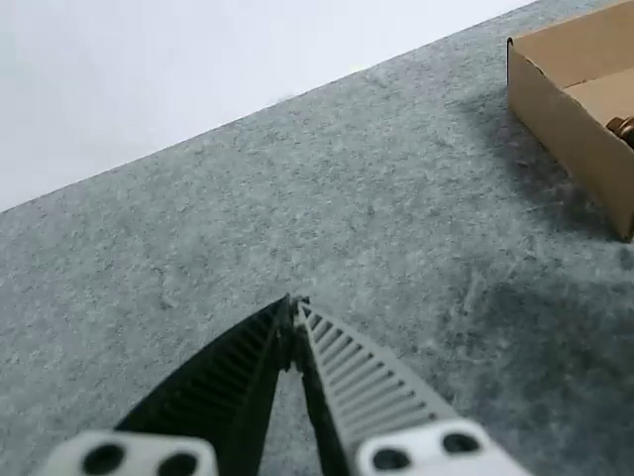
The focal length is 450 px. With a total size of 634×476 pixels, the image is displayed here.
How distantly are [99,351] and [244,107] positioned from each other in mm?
262

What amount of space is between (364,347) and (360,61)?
37.6 cm

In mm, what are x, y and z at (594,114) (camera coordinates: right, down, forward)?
(178, -80, 288)

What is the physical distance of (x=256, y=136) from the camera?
0.405 meters

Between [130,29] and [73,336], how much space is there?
0.253m

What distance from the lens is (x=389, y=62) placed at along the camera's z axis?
0.428 m

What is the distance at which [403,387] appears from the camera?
9.6 centimetres

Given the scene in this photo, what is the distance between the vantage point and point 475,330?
208 millimetres

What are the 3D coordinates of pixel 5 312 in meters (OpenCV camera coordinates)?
(-0.230, 0.054, 0.330)

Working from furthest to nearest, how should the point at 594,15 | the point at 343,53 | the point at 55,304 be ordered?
the point at 343,53, the point at 55,304, the point at 594,15

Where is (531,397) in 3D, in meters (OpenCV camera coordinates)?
(0.086, 0.064, 0.181)

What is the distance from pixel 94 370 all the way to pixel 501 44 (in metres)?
0.401

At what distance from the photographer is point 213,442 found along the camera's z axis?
80 millimetres

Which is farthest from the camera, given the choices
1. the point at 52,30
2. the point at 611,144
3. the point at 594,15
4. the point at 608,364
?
the point at 52,30

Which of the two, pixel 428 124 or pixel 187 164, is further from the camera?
pixel 187 164

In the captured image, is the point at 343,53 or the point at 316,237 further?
the point at 343,53

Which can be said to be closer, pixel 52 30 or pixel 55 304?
pixel 55 304

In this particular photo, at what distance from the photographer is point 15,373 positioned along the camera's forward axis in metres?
0.282

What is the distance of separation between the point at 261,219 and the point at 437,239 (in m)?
0.126

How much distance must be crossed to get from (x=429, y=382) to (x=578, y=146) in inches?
5.88

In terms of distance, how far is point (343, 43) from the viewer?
0.417m

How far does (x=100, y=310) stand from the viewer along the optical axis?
29.9 centimetres

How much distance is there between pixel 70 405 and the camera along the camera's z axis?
0.249m
